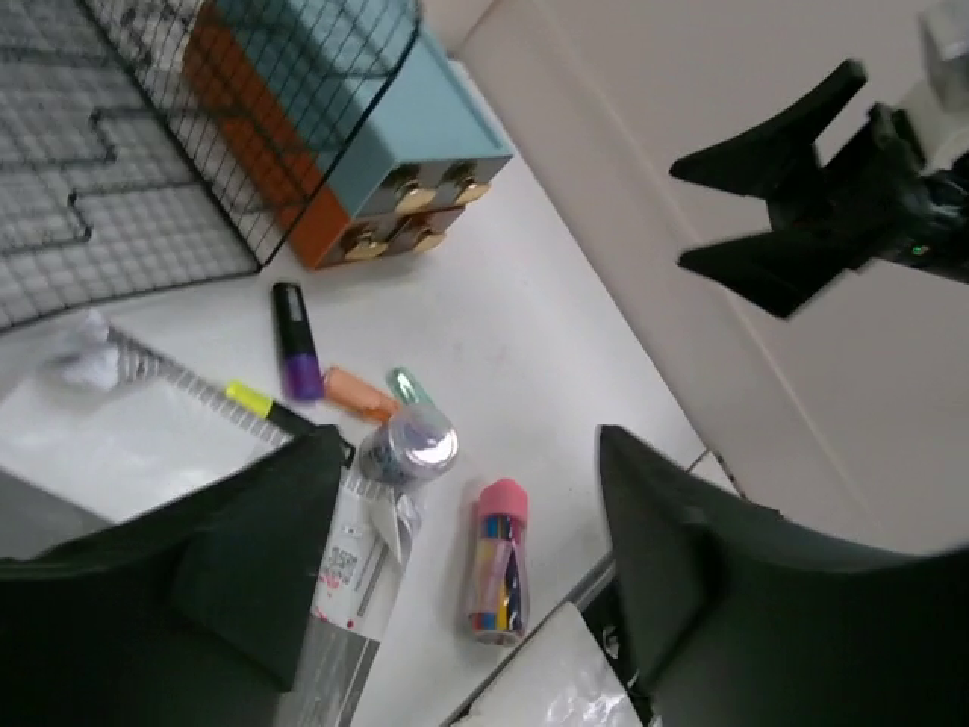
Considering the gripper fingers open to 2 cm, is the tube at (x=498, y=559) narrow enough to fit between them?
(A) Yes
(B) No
B
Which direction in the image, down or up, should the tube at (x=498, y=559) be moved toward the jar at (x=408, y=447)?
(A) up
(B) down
A
